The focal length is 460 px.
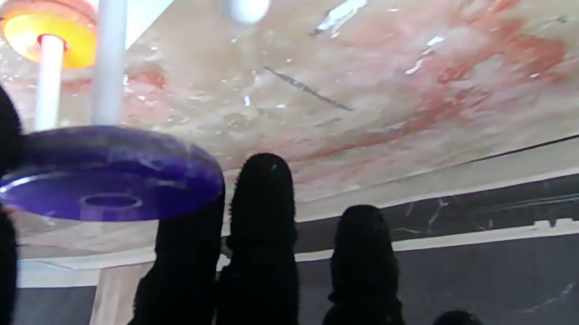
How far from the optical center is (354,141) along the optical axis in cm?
46.0

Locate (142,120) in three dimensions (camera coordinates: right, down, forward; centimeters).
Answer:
(-12.1, -3.5, 36.5)

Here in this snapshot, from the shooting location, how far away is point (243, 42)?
0.285m

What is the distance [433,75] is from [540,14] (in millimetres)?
74

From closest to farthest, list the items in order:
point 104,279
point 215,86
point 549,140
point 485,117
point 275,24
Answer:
point 275,24 < point 215,86 < point 485,117 < point 549,140 < point 104,279

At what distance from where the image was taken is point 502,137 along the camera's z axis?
488 millimetres

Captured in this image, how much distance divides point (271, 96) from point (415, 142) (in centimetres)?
18.5

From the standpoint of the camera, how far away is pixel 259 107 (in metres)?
0.370

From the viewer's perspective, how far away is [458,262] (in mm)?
508

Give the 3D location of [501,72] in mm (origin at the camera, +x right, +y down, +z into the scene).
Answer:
(150, -62, 360)

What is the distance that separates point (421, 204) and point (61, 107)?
42.9 centimetres

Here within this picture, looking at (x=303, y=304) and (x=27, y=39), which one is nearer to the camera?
(x=27, y=39)

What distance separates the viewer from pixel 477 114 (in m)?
0.429

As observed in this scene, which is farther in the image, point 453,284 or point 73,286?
point 73,286

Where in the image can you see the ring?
(110, 174)

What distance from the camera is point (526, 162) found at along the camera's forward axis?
1.714ft

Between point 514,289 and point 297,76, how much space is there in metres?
0.310

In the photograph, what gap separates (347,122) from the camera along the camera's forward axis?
414 millimetres
